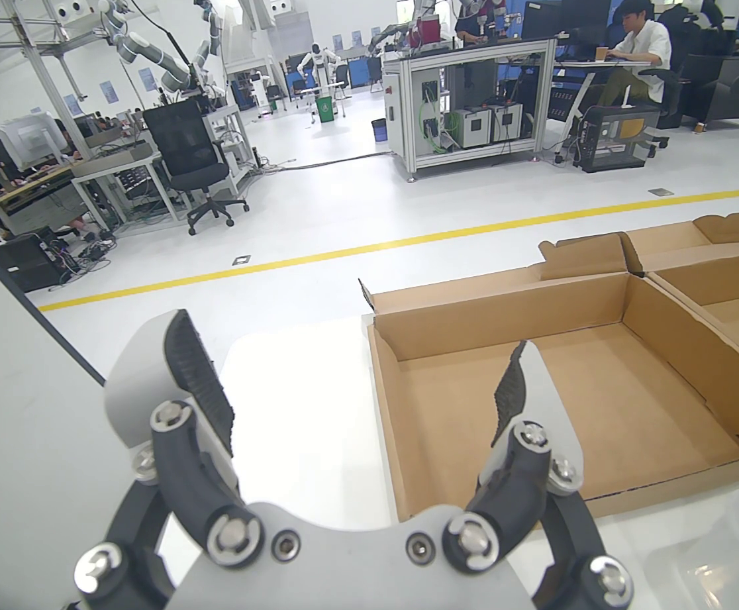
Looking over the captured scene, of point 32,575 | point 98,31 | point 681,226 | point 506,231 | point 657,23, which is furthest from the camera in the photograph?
point 98,31

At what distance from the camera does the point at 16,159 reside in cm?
246.3

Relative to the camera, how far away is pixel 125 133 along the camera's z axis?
3.210 meters

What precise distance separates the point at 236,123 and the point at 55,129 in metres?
1.867

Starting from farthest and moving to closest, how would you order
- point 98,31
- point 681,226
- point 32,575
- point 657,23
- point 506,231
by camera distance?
point 98,31 > point 657,23 > point 506,231 > point 681,226 > point 32,575

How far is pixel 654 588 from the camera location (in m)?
0.197

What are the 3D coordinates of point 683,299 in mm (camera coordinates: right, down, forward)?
(325, -6, 324)

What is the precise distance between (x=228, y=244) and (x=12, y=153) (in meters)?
2.165

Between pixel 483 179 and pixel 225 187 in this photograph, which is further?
pixel 225 187

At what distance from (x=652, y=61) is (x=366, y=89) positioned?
16.570ft

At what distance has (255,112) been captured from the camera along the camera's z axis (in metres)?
6.416

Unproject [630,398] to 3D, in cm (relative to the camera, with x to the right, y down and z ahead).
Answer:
(26.4, 9.4, 31.6)

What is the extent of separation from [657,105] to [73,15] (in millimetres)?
5823

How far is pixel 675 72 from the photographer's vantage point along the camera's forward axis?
2.527 meters

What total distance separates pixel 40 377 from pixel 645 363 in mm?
763

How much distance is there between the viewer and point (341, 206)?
107.38 inches

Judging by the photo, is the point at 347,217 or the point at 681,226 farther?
the point at 347,217

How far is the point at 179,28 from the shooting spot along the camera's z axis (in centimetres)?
416.7

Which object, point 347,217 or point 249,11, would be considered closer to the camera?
point 347,217

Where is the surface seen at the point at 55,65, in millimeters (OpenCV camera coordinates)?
(-3868, -3002, 3486)

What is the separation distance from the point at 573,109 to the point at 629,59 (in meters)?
0.501

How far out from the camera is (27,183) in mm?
2545

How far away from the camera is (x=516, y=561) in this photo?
0.223m
